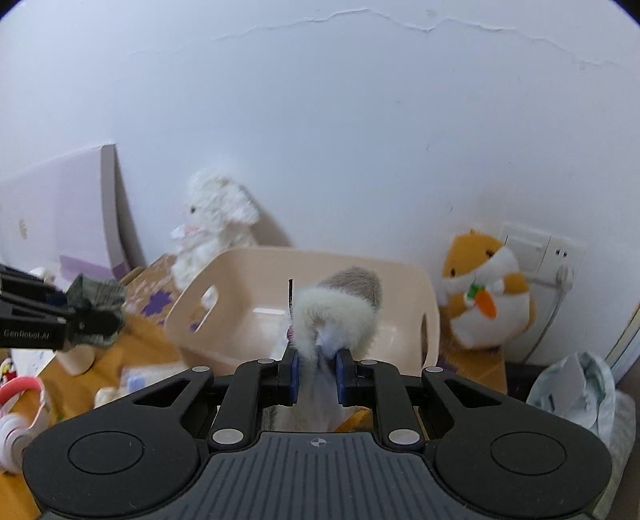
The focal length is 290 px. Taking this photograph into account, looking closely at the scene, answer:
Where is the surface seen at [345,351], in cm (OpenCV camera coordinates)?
(1.0, 2.6, 10.8)

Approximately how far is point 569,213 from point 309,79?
0.436m

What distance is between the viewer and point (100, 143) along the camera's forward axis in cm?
51.3

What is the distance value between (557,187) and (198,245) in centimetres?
55.0

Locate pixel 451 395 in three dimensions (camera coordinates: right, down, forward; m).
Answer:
(0.037, 0.031, 0.072)

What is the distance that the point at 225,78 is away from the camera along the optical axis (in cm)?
37.6

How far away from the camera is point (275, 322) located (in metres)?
0.462

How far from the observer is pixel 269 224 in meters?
0.513

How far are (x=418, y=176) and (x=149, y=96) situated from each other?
50.5 centimetres

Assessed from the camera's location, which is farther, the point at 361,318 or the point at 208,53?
the point at 208,53

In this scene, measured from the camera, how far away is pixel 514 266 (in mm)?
351

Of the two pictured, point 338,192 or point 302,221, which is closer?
point 338,192

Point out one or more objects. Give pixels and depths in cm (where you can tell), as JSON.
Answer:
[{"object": "small white-and-grey plush rabbit", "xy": [340, 316], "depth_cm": 11.1}, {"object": "pale bag", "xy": [580, 392]}, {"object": "wall socket", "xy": [536, 248], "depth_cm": 37.2}, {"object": "orange hamster plush", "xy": [484, 292], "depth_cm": 35.1}]

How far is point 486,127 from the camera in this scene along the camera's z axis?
1.034ft

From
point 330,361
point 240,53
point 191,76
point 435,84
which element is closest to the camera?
point 330,361

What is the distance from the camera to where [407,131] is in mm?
357

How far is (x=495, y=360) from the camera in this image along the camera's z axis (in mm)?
388

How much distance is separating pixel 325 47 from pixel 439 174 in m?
0.241
